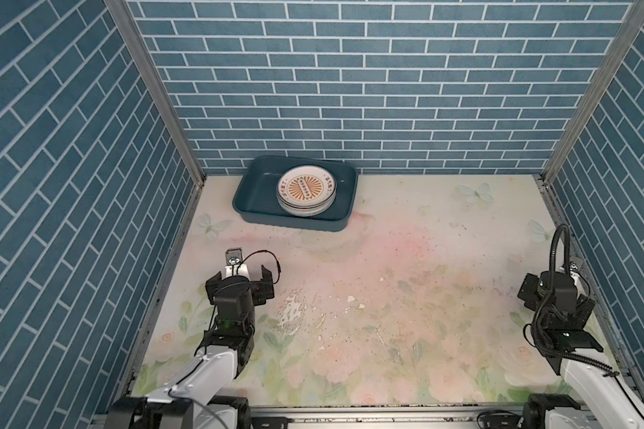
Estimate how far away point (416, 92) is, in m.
1.04
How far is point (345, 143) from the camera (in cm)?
119.1
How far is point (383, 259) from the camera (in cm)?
104.0
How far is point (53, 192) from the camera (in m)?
0.68
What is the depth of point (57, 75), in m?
0.69
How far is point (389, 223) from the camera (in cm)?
112.2
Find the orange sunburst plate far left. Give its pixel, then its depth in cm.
(304, 190), 113.0 cm
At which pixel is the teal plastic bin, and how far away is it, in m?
(257, 205), 1.163 m
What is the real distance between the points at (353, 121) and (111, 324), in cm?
81.2
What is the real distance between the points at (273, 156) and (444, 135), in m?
0.56
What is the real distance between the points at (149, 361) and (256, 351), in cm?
24.5
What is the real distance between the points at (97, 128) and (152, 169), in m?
0.23
